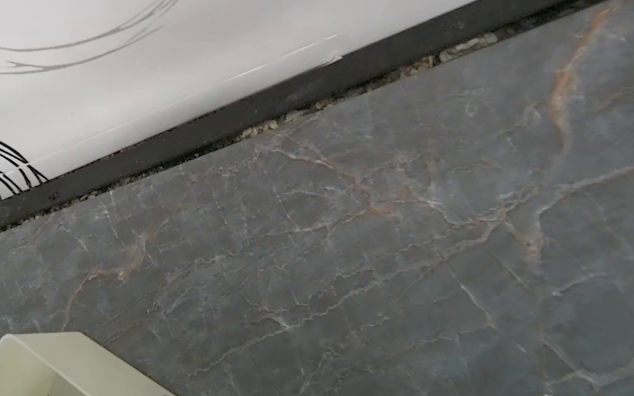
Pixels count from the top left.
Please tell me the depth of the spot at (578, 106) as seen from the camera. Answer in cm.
26.4
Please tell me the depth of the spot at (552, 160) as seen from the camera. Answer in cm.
26.6
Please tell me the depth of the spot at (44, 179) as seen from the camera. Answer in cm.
32.5
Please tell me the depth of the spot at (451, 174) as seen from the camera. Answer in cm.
28.2
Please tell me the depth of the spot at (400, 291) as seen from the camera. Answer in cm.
28.3
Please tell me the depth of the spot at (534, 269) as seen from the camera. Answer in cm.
26.3
